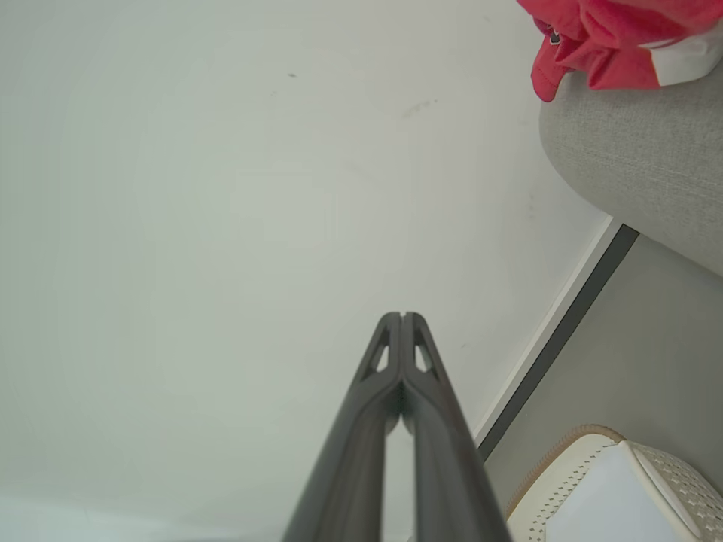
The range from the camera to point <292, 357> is 0.666m.
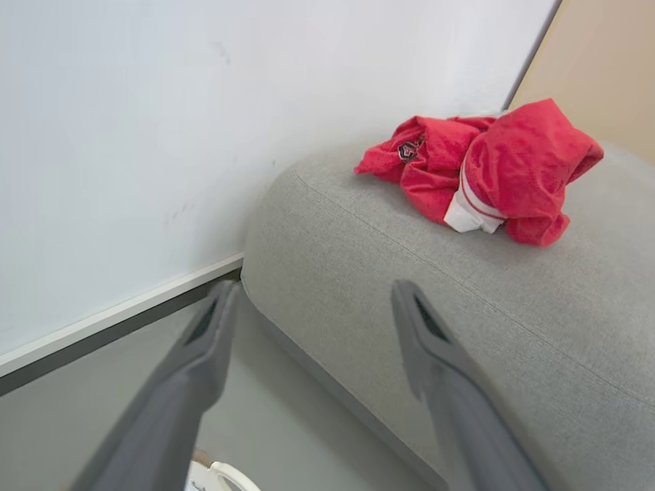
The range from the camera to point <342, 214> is 0.465m.
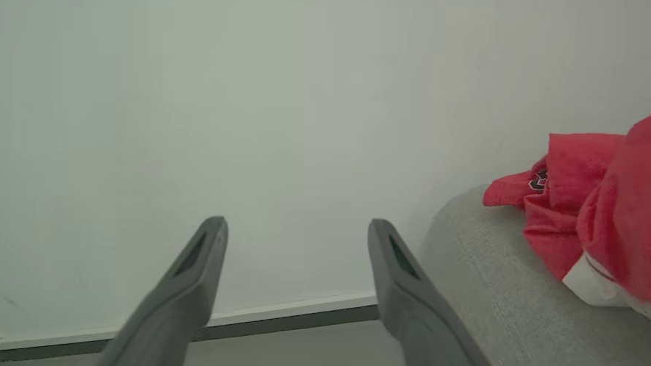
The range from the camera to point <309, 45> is 0.515m.
